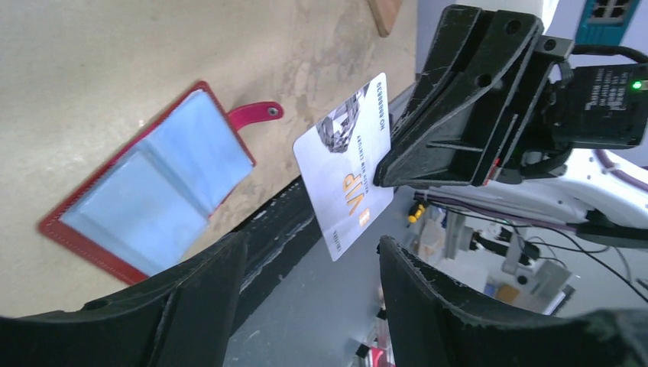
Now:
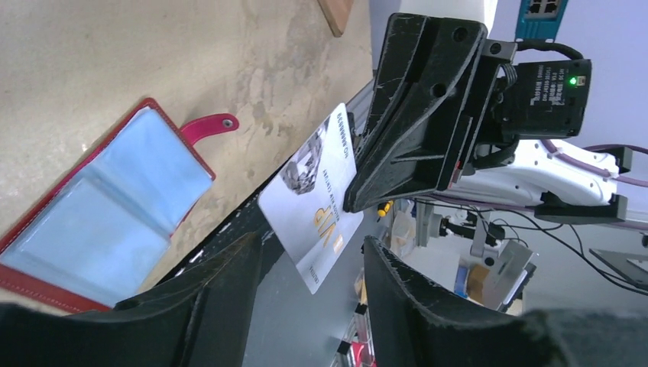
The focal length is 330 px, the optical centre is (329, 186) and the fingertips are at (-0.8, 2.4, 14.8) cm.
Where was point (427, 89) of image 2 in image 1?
[472, 79]
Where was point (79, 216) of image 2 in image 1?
[131, 186]
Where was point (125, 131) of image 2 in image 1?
[178, 111]
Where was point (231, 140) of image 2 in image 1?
[273, 129]
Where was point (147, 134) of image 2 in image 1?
[197, 115]
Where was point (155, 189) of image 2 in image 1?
[199, 169]
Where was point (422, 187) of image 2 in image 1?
[457, 179]
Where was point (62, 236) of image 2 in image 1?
[115, 203]
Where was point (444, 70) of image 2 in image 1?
[492, 61]
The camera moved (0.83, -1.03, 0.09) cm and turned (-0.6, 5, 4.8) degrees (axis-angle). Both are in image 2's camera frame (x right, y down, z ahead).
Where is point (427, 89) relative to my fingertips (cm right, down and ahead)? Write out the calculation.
Match in image 1: (472, 79)
Lens distortion: too large to triangulate
Estimated depth ≈ 17.9 cm
Right of the camera = (x - centre x) × depth / focal length = (427 - 329) × 17.9 / 330 = 5.3 cm
Down from the camera = (y - centre y) × depth / focal length = (89 - 186) × 17.9 / 330 = -5.3 cm
From the fingertips = (right, down, depth) - fingertips = (5.3, -5.3, 17.9) - (-0.8, 2.4, 14.8) = (6.1, -7.7, 3.1) cm
Between the fingers? no
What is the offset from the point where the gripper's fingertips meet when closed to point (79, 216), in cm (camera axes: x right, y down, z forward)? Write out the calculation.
Match in image 1: (131, 186)
Lens distortion: small
With the camera's turn undone = (131, 186) rotated by (0.6, -5, -4.8) degrees = (90, 201)
Shift in y = 201 - 216 = -15 px
Pixels from centre = 201 - 186 = 15 px
Depth = (focal length × move down - pixels from centre × move ahead) / shift = (330 × (-1.03) - 15 × 0.09) / (-15) = (-339.9 - 1.35) / (-15) = -341.25 / (-15) = 22.8 cm
Right of the camera ≈ -17.6 cm
Down from the camera ≈ 2.1 cm
From the fingertips = (right, down, depth) - fingertips = (-17.6, 2.1, 22.8) - (-0.8, 2.4, 14.8) = (-16.8, -0.3, 8.0) cm
Between the fingers? no
